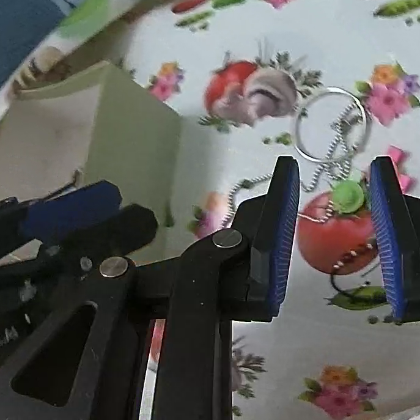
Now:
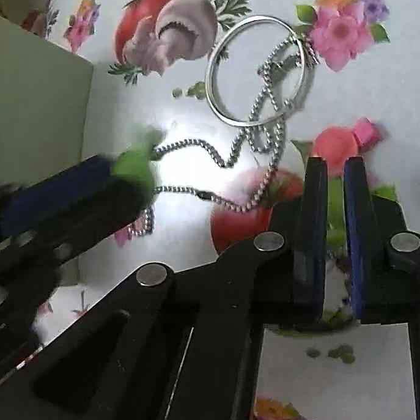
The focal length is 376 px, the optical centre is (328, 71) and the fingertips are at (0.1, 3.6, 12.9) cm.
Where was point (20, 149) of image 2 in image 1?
[128, 176]
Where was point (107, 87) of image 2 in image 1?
[198, 134]
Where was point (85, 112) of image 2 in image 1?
[176, 153]
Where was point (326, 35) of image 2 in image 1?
[379, 103]
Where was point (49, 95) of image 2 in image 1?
[151, 136]
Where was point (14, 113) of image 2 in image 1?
[126, 146]
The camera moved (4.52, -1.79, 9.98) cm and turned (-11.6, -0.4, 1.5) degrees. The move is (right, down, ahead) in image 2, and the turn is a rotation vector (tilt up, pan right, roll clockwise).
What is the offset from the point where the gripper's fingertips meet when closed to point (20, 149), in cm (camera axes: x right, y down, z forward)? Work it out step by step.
Match in image 1: (128, 176)
Lens distortion: too large to triangulate
Depth by eye ~ 18.6 cm
Right of the camera ~ -20.8 cm
Down from the camera ~ 5.3 cm
Offset = (right, down, depth) - fingertips = (-20.8, 5.3, 18.6) - (0.1, 3.6, 12.9) = (-20.9, 1.7, 5.7) cm
If I closed now, would that point be between the fingertips? no
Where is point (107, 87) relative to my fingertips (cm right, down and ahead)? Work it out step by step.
Match in image 1: (198, 134)
Lens distortion: too large to triangulate
Depth by eye ~ 24.8 cm
Right of the camera ~ -16.6 cm
Down from the camera ~ 1.2 cm
Offset = (right, down, depth) - fingertips = (-16.6, 1.2, 24.8) - (0.1, 3.6, 12.9) = (-16.7, -2.4, 11.9) cm
If I closed now, would that point be between the fingertips? no
